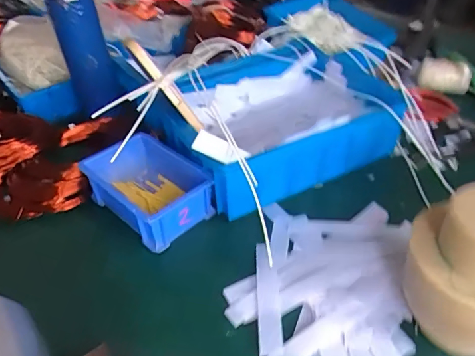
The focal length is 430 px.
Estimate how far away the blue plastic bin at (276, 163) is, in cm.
55.7
